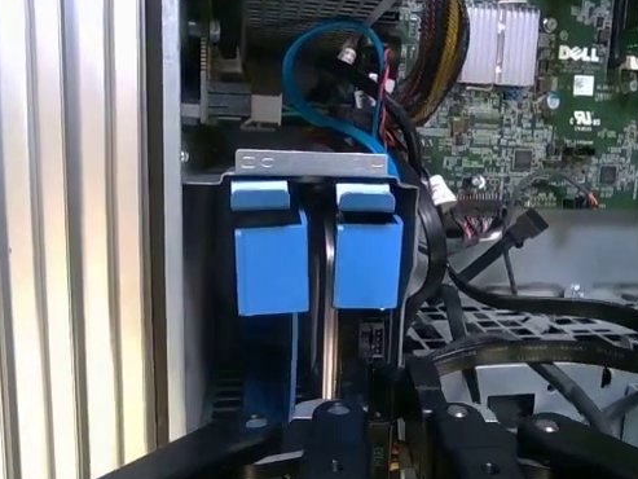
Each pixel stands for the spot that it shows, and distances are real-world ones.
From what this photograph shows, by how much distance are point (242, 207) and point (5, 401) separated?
24.9 cm

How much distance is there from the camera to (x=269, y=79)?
206mm

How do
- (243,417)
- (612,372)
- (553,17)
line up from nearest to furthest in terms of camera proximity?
(243,417) < (612,372) < (553,17)

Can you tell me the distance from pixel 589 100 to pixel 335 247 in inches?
8.89

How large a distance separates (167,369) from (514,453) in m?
0.09

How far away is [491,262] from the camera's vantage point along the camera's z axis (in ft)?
0.95

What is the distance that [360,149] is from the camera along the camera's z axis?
0.20 m

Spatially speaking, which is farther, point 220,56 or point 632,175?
point 632,175

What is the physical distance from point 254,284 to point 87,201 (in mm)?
182

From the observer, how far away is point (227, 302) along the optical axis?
0.29 meters

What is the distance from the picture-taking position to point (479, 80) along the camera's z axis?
27.7cm

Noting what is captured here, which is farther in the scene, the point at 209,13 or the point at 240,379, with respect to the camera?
the point at 240,379

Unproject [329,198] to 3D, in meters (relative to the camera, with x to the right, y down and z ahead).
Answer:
(0.003, -0.012, 0.156)

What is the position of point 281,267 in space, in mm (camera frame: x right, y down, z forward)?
(-11, 8, 150)

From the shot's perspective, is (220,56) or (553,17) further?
(553,17)

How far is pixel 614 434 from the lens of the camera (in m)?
0.24

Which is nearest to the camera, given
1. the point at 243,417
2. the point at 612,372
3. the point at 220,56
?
the point at 243,417

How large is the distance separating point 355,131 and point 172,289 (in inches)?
3.88

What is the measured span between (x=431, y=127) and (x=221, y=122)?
147 mm

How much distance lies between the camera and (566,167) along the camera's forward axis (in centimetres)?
29.9

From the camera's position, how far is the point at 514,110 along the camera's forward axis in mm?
288

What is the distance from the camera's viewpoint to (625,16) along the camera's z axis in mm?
276

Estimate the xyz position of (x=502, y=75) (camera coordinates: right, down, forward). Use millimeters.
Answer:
(103, -91, 277)
